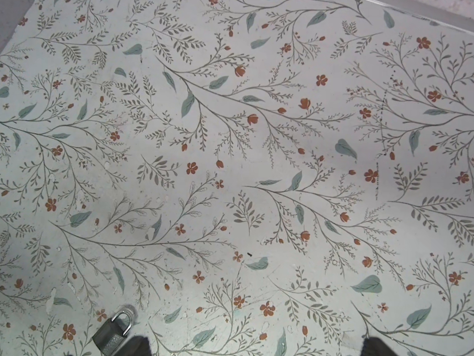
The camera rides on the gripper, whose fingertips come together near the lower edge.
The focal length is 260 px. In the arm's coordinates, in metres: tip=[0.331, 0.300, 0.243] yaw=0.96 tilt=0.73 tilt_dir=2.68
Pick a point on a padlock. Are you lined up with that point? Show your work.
Padlock: at (109, 337)
Going straight down, the gripper lands at: (278, 298)
Gap right in the picture ≈ -0.203 m
Gap up in the picture ≈ -0.041 m
Picture right, in the arm's axes = (cos(yaw), sin(yaw)) = (cos(0.96), sin(0.96)) = (0.574, 0.819)
Picture up, in the arm's axes = (-sin(yaw), cos(yaw)) = (-0.819, 0.574)
Move = gap right × picture right + gap up × picture up = -0.203 × (0.574, 0.819) + (-0.041) × (-0.819, 0.574) = (-0.083, -0.190) m
Target = tip + move = (0.331, 0.300) + (-0.083, -0.190) = (0.248, 0.110) m
Length of the move = √((-0.083)² + (-0.190)²) = 0.207 m
Lined up (within 0.02 m)? 0.207 ≥ 0.02, so no
